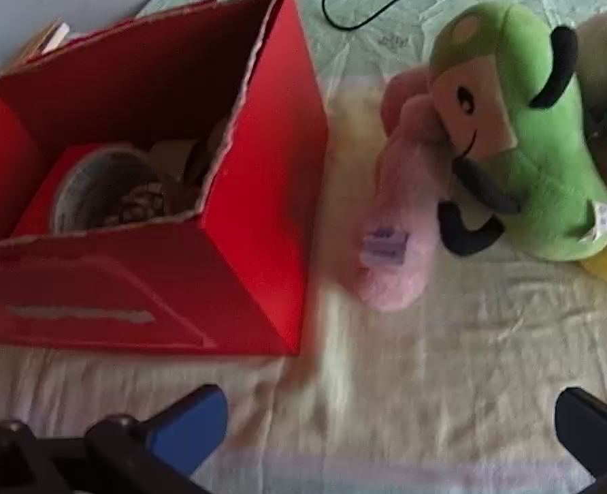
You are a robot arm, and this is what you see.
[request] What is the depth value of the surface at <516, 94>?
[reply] 0.198 meters.
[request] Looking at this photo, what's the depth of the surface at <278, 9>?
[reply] 0.283 meters.
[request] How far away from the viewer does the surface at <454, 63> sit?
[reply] 0.219 meters.
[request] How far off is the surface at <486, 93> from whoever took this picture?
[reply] 0.207 meters.
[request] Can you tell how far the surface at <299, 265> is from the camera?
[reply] 0.309 meters.
